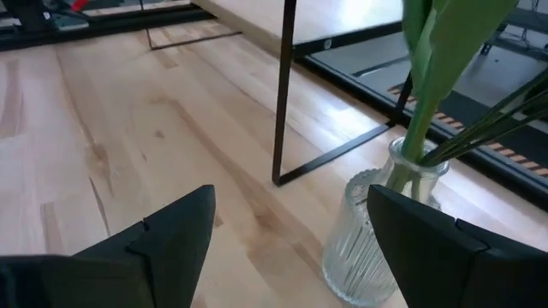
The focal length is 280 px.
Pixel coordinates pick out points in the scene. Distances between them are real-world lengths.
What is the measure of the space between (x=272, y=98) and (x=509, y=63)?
313.3 centimetres

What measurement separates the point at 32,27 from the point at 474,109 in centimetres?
236.2

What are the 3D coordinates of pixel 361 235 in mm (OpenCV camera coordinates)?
(53, 50, 164)

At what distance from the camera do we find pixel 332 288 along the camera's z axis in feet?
0.69

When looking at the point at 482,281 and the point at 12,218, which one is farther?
the point at 12,218

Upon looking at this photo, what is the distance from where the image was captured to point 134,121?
1.180ft

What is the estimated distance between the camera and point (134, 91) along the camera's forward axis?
0.41 m

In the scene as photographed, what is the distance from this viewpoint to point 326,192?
11.20 inches

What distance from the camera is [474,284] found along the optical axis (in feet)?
0.19

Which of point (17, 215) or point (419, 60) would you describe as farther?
point (17, 215)

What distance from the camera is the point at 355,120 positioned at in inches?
15.16

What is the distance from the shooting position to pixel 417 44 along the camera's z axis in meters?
0.13

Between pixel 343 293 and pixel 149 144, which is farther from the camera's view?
pixel 149 144

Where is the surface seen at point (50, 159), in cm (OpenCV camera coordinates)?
(-24.3, 0.9, 30.1)

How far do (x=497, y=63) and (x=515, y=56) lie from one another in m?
0.20

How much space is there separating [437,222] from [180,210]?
0.07 m

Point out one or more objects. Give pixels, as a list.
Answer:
- vase (372, 235)

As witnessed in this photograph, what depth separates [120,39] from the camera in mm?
552
